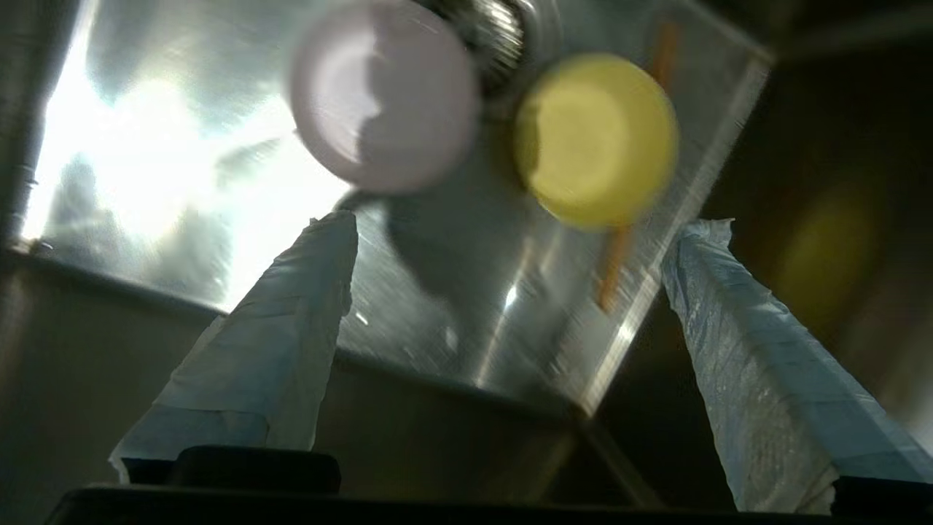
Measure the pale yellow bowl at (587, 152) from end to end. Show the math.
Physical size ~ 12.2 cm
Edge pixels: (544, 207), (649, 76)
Size in pixels = sqrt((649 - 544)**2 + (207 - 76)**2) = 168 px
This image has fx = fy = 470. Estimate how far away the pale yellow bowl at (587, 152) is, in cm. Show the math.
Depth = focal length * physical size / size in pixels = 470 * 12.2 / 168 = 34.1 cm
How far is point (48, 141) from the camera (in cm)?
31.1
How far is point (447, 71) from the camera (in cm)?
30.6
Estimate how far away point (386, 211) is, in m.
0.357
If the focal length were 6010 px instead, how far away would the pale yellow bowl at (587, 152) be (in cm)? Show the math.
Depth = focal length * physical size / size in pixels = 6010 * 12.2 / 168 = 436.4 cm
